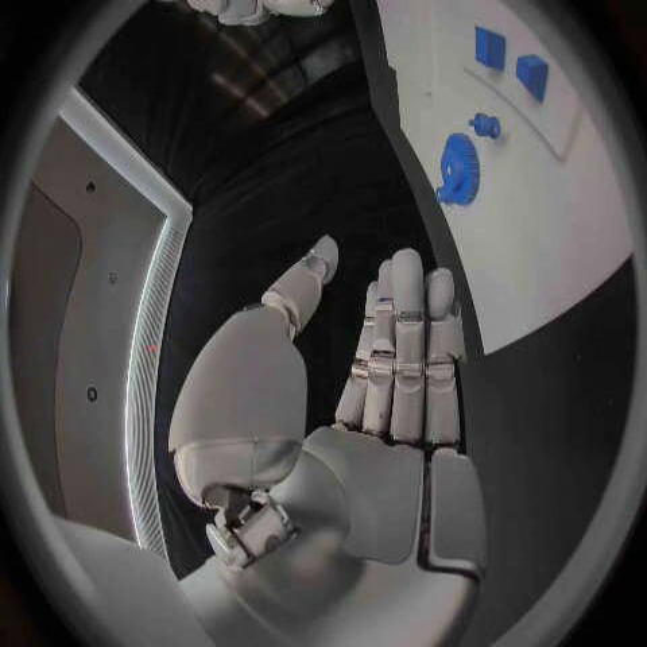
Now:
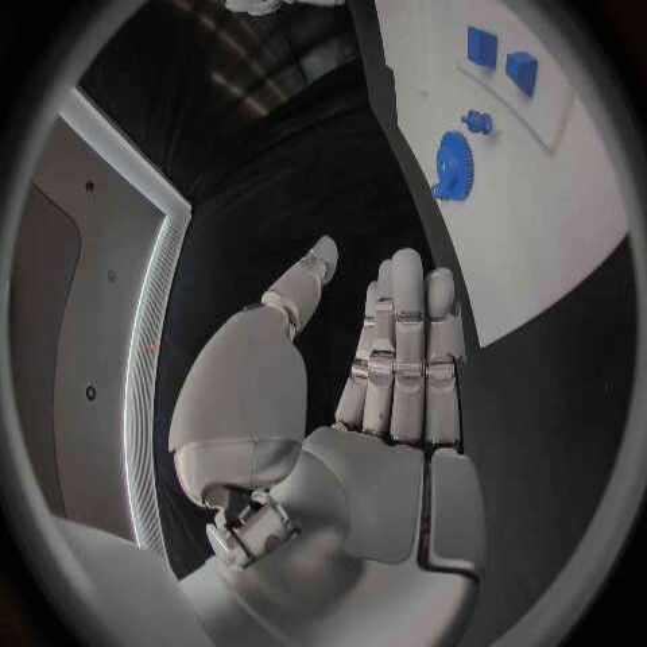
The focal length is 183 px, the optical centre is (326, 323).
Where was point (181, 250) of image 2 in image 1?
[182, 250]
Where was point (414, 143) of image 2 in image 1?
[417, 145]
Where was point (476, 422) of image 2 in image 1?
[479, 426]
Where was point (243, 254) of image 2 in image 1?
[244, 255]
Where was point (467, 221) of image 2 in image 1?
[471, 225]
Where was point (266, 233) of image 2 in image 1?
[267, 234]
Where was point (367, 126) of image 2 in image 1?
[368, 126]
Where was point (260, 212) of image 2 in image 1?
[261, 213]
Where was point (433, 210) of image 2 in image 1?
[436, 212]
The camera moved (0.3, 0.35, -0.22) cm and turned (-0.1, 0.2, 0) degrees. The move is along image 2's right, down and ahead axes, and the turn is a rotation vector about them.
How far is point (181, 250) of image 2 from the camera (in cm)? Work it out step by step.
In image 1: (182, 250)
Lens distortion: too large to triangulate
Depth ≈ 150.4 cm
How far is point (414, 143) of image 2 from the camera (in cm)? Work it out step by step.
In image 1: (417, 145)
Lens distortion: too large to triangulate
Depth ≈ 24.5 cm
